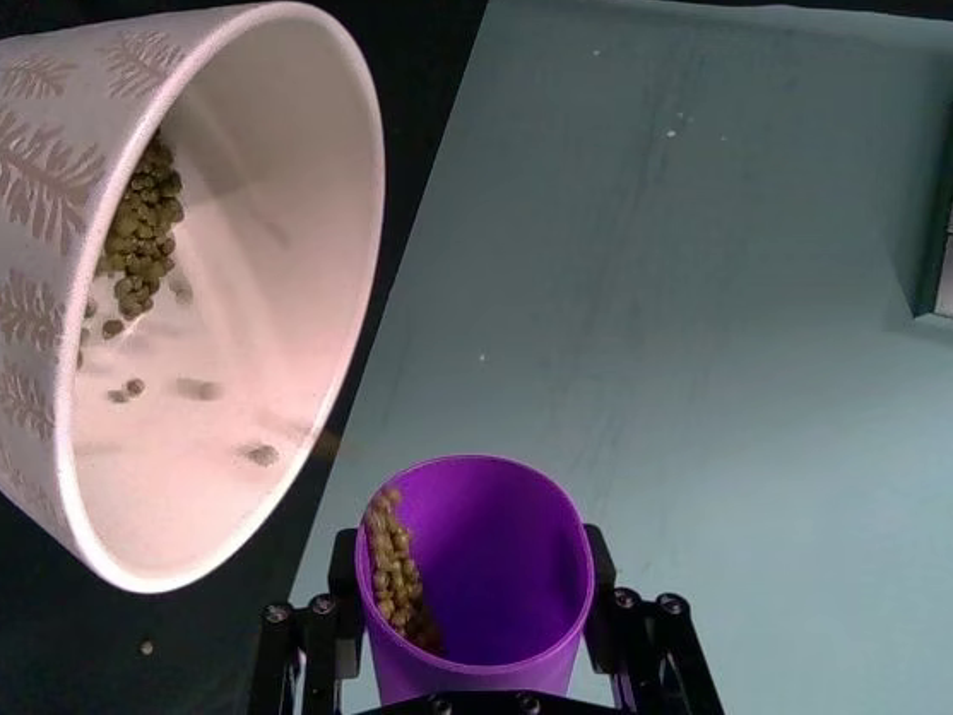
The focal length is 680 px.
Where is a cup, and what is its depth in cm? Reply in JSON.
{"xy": [9, 146], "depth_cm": 10.9}
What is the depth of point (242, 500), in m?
0.18
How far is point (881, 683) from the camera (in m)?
0.66
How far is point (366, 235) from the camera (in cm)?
21.5
